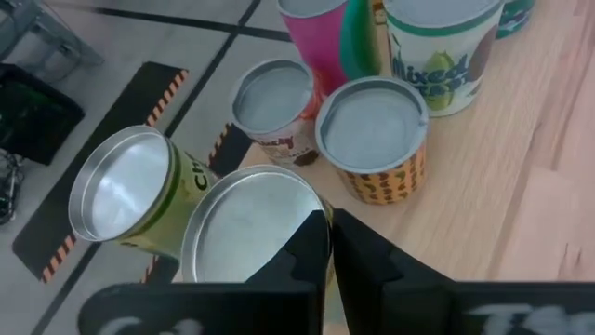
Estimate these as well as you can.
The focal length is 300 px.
Q: what is distance between point 511,111 and point 422,80
[cm]
A: 7.0cm
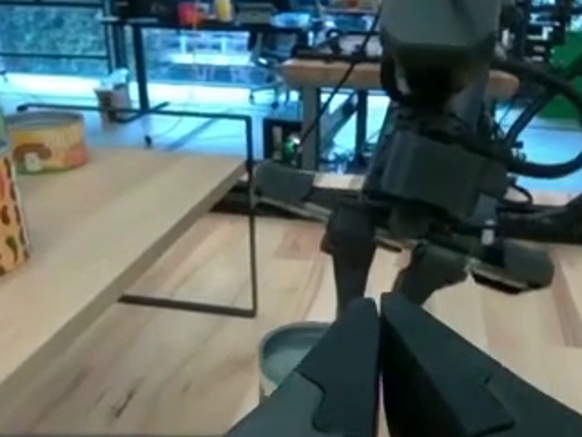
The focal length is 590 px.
Q: what is distance between point 73,73 and point 120,256
[cm]
A: 481.2cm
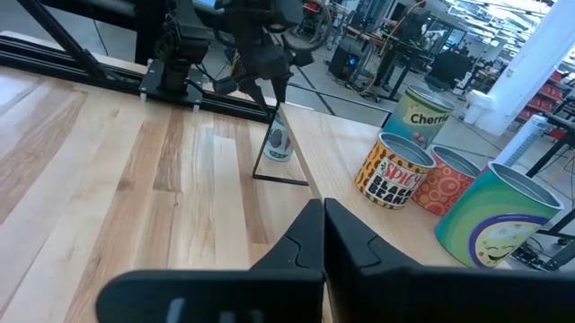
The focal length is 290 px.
Q: what is distance between point 100,151 and point 279,124
[cm]
A: 29.9cm
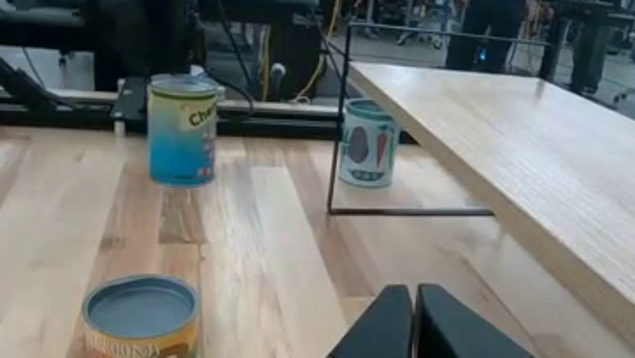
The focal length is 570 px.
Q: what is distance between point 399,2 and point 628,223
[cm]
A: 409.8cm
